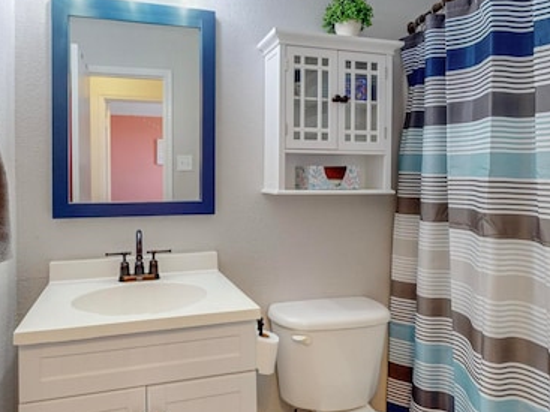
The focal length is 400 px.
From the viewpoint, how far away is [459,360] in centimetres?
158

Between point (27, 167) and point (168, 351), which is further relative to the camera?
point (27, 167)

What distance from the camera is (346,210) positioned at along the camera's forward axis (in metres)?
1.87

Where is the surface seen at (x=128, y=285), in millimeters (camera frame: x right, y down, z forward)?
(-550, 290, 1472)

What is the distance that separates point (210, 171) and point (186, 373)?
0.77 m

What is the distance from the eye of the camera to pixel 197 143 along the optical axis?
1.62 meters

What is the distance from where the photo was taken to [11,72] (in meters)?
1.34

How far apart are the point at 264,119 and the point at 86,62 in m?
0.75

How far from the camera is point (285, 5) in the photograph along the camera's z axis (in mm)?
1694

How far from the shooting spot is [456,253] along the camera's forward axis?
5.09 feet

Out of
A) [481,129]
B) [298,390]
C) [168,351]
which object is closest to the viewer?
[168,351]

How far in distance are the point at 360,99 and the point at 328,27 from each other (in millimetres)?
352

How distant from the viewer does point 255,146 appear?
1699 millimetres

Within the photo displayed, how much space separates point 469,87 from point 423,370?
45.4 inches

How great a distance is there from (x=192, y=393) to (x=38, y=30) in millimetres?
1376

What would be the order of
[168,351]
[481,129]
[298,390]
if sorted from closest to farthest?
[168,351] < [481,129] < [298,390]

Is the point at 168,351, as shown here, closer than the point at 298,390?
Yes

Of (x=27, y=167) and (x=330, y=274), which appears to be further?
(x=330, y=274)

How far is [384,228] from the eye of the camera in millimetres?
1944

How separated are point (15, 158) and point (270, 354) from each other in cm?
115

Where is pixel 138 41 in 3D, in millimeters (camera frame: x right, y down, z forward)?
(-551, -666, 1522)

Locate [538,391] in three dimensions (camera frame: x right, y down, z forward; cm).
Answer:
(82, 57, 133)

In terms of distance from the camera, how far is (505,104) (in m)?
1.33
